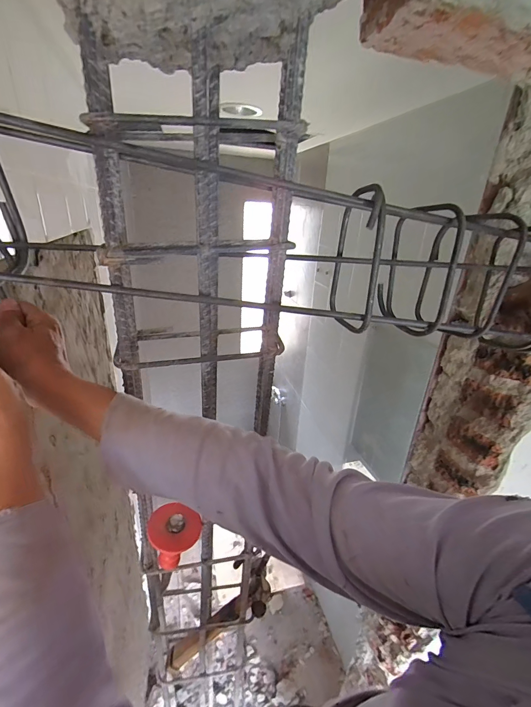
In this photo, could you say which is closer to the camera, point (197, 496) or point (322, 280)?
point (197, 496)

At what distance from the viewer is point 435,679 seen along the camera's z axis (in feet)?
0.65

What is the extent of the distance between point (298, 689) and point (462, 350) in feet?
6.89

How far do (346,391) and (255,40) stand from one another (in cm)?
166.9

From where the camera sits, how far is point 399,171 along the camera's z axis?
3.735 ft

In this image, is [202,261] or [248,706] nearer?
[202,261]

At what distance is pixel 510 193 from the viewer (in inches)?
18.81

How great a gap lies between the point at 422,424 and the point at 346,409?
4.003 ft

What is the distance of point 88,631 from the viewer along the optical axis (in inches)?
10.21

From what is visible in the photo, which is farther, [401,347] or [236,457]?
[401,347]

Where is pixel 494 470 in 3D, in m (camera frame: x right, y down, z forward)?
(0.389, 0.200, 0.561)

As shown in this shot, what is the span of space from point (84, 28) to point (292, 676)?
98.82 inches

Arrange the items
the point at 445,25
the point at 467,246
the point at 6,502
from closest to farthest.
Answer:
the point at 6,502 < the point at 445,25 < the point at 467,246

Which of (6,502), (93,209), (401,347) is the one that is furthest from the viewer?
(401,347)

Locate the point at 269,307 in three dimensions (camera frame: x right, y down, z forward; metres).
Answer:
(0.005, -0.053, 0.377)

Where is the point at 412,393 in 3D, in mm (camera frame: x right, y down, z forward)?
(567, 156, 1276)

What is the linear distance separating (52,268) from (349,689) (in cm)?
150.6

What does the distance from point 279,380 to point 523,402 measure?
6.716ft

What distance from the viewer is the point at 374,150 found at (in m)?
1.26

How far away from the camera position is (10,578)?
0.772 feet

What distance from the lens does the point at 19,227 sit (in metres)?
0.36

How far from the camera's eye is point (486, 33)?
0.997 ft

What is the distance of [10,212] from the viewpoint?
34.9 centimetres
